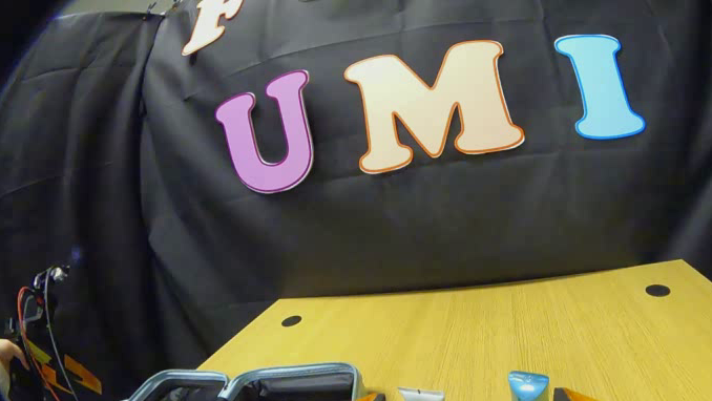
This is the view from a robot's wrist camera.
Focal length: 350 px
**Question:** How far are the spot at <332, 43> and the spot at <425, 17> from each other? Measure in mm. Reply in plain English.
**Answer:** The straight-line distance between the spot at <332, 43> and the spot at <425, 17> is 229 millimetres.

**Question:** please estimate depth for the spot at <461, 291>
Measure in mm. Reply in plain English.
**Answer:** Along the camera's viewing axis, the spot at <461, 291> is 728 millimetres out.

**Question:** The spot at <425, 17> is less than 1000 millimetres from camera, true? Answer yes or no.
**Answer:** Yes

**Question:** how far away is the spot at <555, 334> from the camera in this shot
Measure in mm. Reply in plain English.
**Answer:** The depth at the spot at <555, 334> is 453 millimetres.

